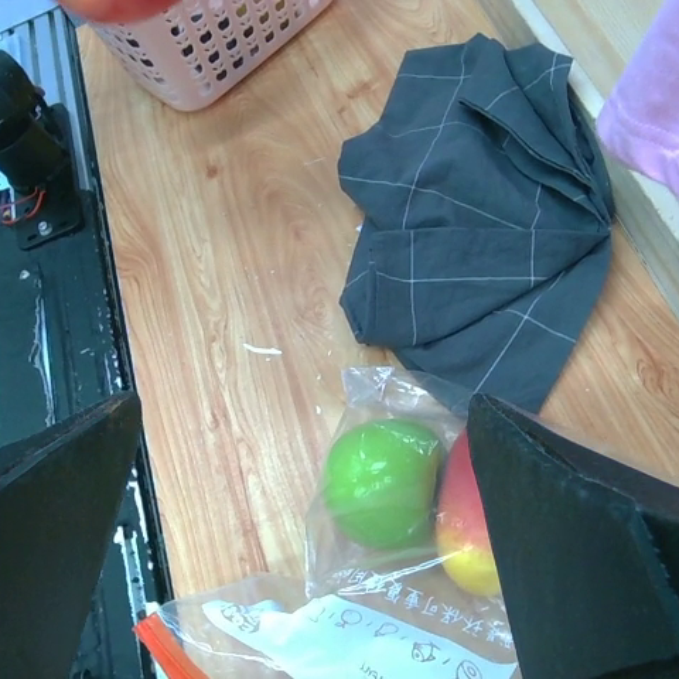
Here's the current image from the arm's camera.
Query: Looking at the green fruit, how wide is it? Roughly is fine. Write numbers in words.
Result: Seven centimetres.
